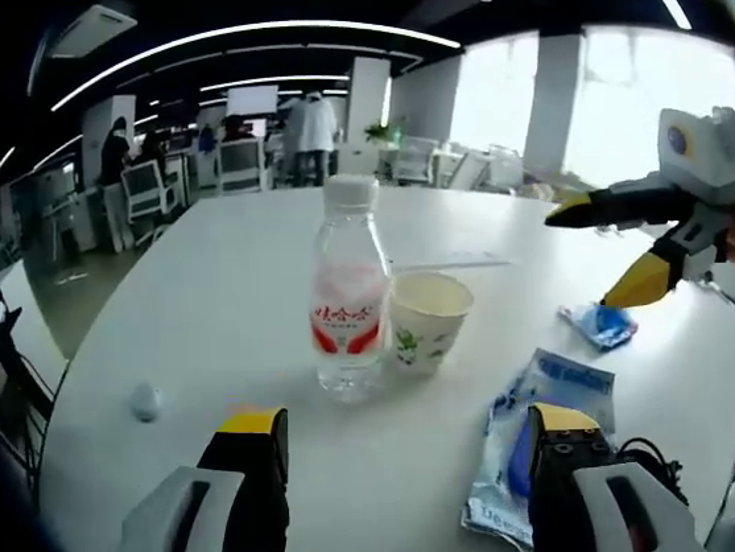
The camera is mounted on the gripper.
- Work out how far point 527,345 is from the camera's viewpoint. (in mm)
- 288 mm
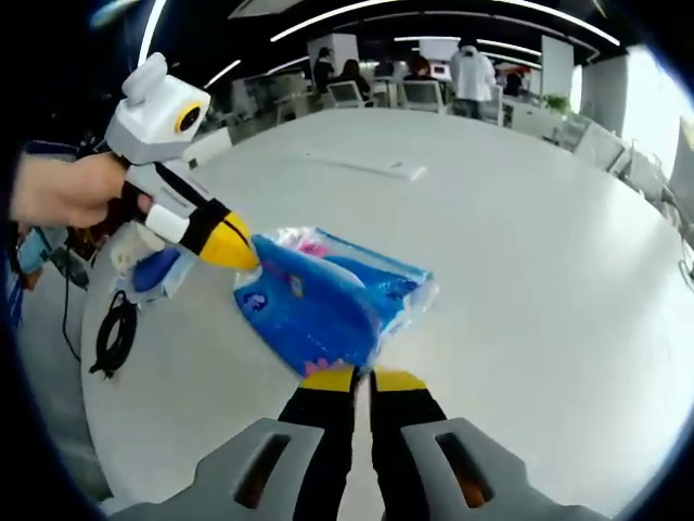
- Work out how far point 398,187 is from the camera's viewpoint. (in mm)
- 283 mm
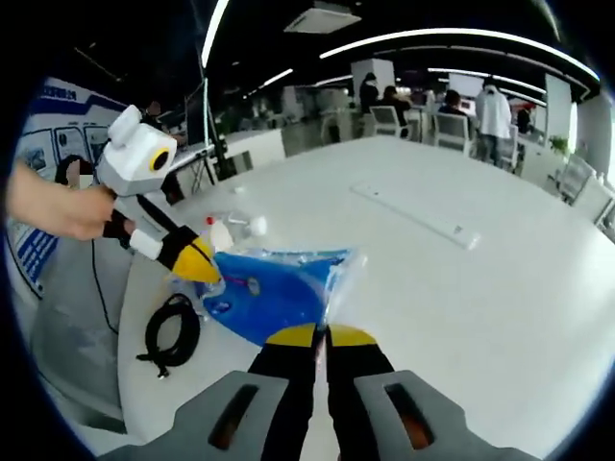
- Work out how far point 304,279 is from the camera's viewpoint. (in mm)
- 147 mm
